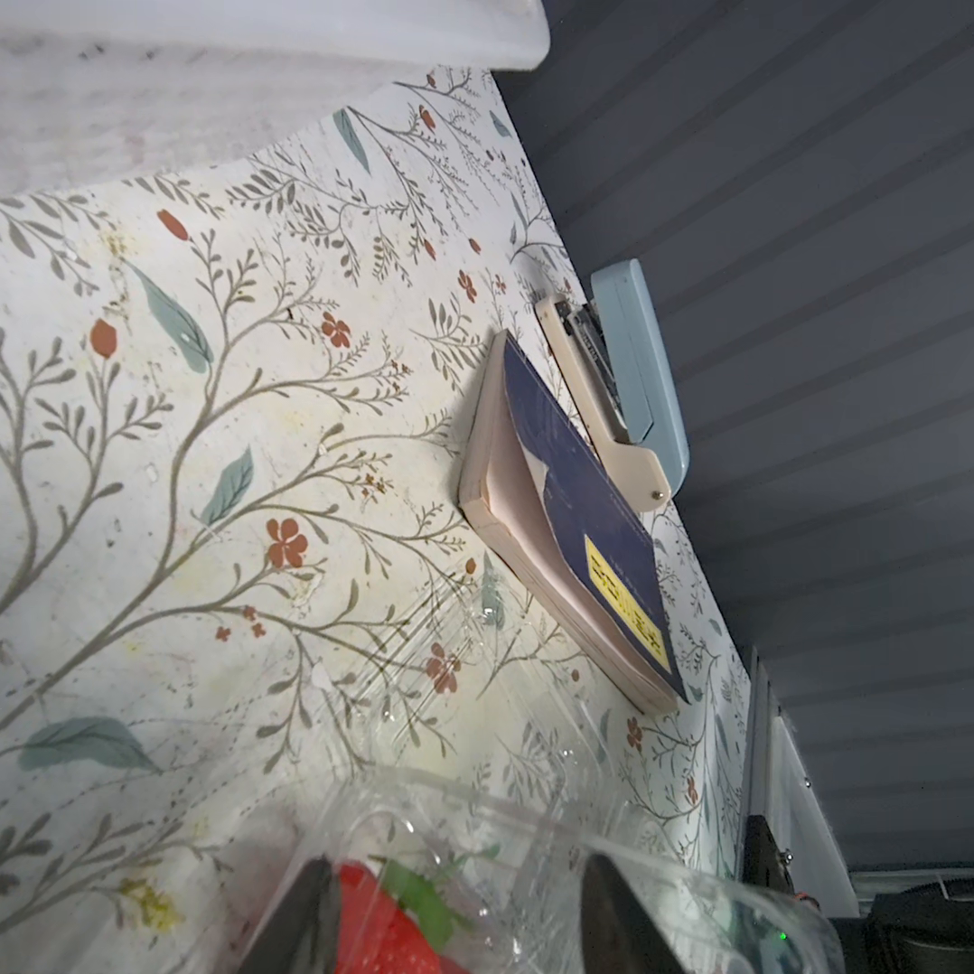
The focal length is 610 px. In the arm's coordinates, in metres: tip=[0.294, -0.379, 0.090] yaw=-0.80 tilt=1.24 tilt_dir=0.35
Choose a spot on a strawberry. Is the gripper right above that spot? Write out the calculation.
Strawberry: pixel (386, 961)
Going straight down, the gripper lands at: (203, 909)
Error right in the picture ~ 0.024 m
Error up in the picture ~ -0.010 m
Picture right, in the arm's axes = (cos(yaw), sin(yaw)) = (cos(-0.80), sin(-0.80)) = (0.697, -0.717)
Picture up, in the arm's axes = (-sin(yaw), cos(yaw)) = (0.717, 0.697)
Move = error right * picture right + error up * picture up = 0.024 * (0.697, -0.717) + (-0.010) * (0.717, 0.697) = (0.010, -0.024) m
Goal = tip + move = (0.294, -0.379) + (0.010, -0.024) = (0.304, -0.403) m
Length of the move = sqrt(0.010**2 + (-0.024)**2) = 0.026 m
Lined up (within 0.02 m)? 0.026 >= 0.02, so no
